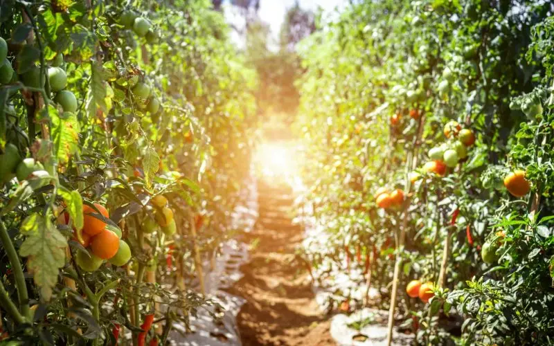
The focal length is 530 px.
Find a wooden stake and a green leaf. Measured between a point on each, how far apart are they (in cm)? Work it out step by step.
Wooden stake: pixel (197, 255), depth ≈ 225.7 cm
Green leaf: pixel (43, 252), depth ≈ 90.4 cm
Difference across the image ≈ 22.1 cm
Depth difference = 225.7 - 90.4 = 135.3 cm
Straight-line distance = √(difference across the image² + depth difference²) = √(22.1² + 135.3²) = 137.1 cm
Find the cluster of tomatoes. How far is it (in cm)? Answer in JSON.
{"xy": [99, 240], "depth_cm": 107.7}
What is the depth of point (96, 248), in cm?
108.0
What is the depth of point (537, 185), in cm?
140.0
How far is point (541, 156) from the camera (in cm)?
140.4
